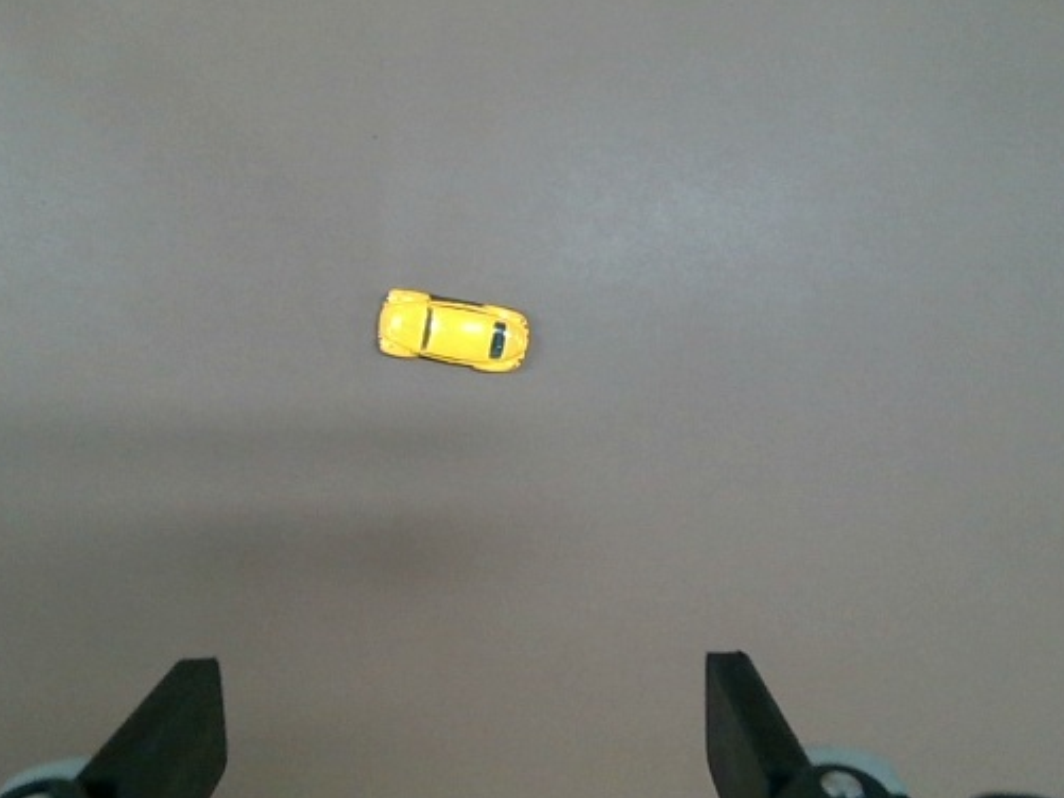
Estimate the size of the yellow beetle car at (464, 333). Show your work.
Physical size ~ 10.6 cm
Opposite edges: (379, 319), (527, 344)
Apparent size = sqrt((527 - 379)**2 + (344 - 319)**2) = 150 px
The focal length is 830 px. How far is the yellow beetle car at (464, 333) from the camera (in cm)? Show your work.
Distance from the camera = focal length * physical size / apparent size = 830 * 10.6 / 150 = 58.7 cm
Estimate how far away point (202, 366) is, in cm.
60.3
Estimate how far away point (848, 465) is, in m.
0.60
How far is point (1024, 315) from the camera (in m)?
0.59
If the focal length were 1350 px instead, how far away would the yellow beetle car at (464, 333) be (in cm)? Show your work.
Distance from the camera = focal length * physical size / apparent size = 1350 * 10.6 / 150 = 95.4 cm
